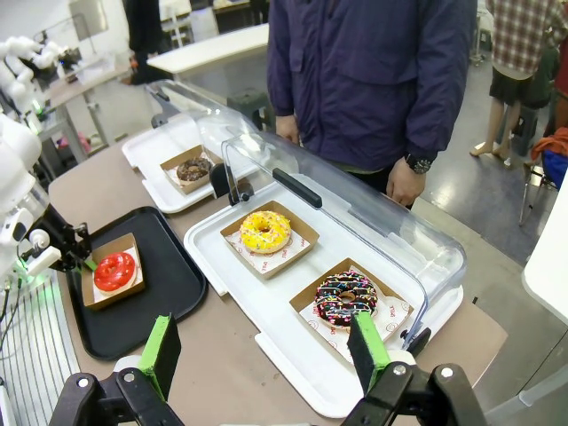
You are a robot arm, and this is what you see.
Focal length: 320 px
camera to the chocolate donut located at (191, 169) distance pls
30.4 inches
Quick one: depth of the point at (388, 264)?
21.0 inches
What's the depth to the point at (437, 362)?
15.8 inches
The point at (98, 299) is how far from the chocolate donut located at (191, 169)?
15.2 inches
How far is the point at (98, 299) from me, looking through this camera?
21.3 inches
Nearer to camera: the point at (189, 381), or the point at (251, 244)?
the point at (189, 381)
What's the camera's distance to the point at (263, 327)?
18.4 inches
